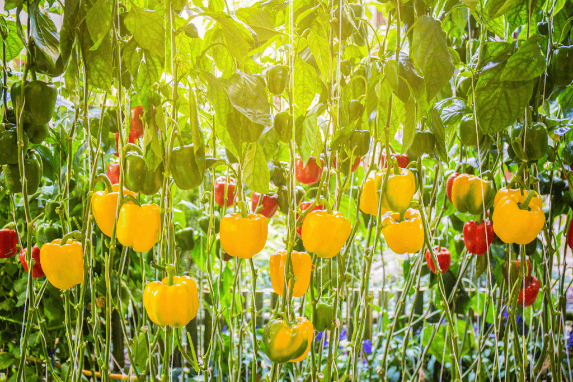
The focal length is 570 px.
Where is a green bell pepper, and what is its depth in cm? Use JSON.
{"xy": [141, 173], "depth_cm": 92.8}
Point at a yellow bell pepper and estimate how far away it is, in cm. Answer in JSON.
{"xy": [171, 300], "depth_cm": 89.0}
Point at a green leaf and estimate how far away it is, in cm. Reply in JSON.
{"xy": [431, 54], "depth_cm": 85.4}
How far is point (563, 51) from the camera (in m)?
1.033
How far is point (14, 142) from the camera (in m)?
1.012
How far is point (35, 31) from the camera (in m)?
0.921
